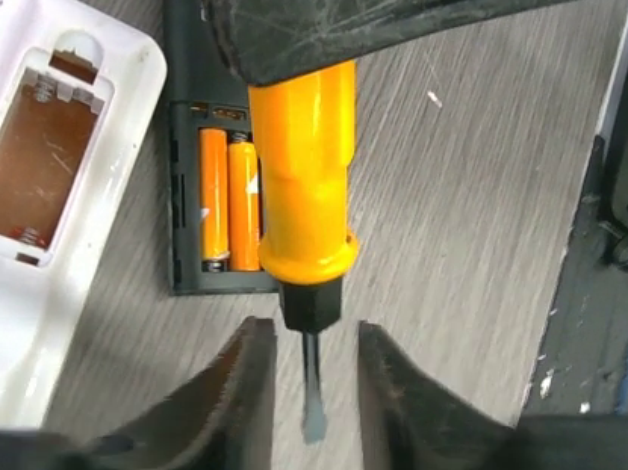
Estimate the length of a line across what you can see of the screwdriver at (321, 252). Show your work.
True size ~ 1.8 cm
Endpoints: (259, 252), (356, 252)
Apparent size = 356 - 259 = 97 px
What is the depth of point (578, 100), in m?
0.30
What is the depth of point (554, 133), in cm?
28.9
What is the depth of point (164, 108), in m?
0.19
